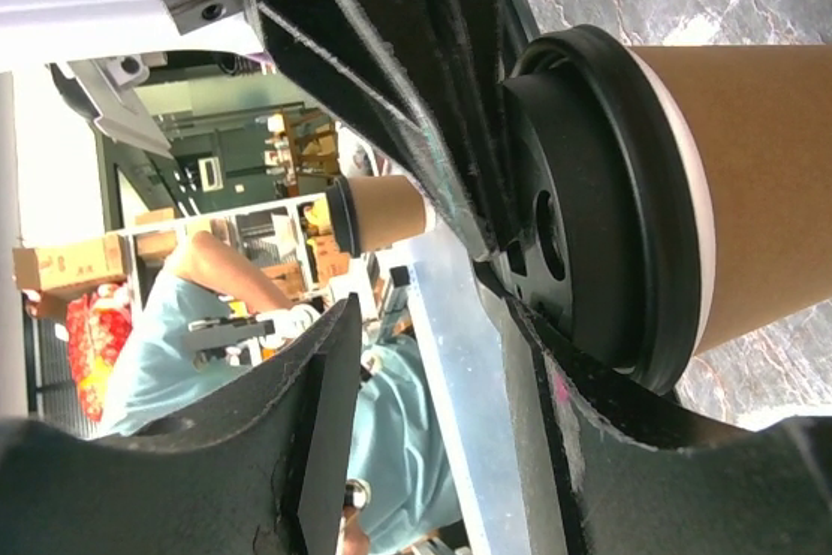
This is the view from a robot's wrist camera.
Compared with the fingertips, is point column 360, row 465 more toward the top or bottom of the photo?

bottom

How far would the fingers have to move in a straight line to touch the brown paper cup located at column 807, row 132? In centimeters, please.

9.1 cm

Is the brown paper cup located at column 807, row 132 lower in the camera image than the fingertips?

no

